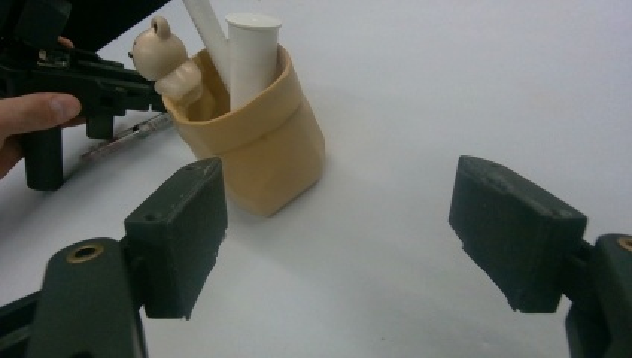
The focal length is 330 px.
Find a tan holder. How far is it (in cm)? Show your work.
Pixel: (264, 137)
Endpoints: (196, 154), (304, 97)
Size in the image = sqrt((304 - 196)**2 + (154 - 97)**2) = 122 px
Physical size ~ 6.1 cm
Depth = focal length * physical size / size in the image = 330 * 6.1 / 122 = 16.5 cm
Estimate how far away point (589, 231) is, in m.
0.144
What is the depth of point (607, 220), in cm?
14.6
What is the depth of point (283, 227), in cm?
18.9
